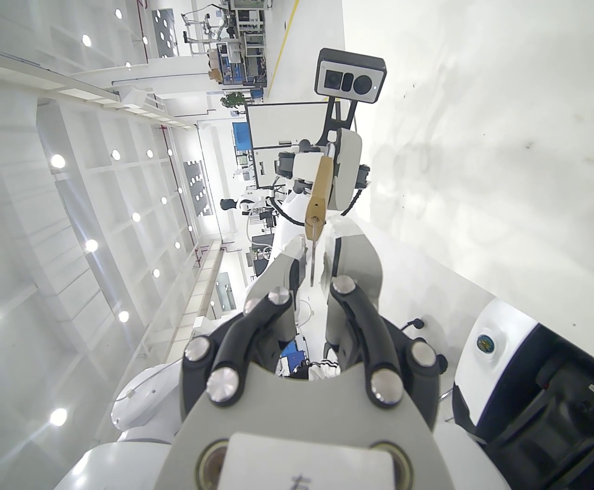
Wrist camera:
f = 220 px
### Nearer to camera: pixel (x=107, y=33), or pixel (x=391, y=251)?
pixel (x=391, y=251)

### I'm checking: pixel (x=100, y=58) further than 2 metres from the camera? Write 1 for yes and 0 for no.
1

### Estimate how far from the lens pixel (x=379, y=175) is.
approx. 0.44 metres

### Camera-to-pixel (x=74, y=280) range?
approx. 2.95 metres

### How far back from the lens is pixel (x=76, y=335)?
approx. 2.81 metres

### Need depth of pixel (x=442, y=282) from the camera.
approx. 1.16 metres

### Q: distance between pixel (x=391, y=251) and pixel (x=100, y=58)?
approx. 5.74 metres

